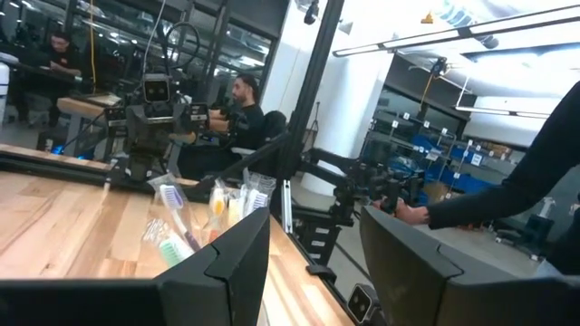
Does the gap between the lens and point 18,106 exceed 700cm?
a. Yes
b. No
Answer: b. No
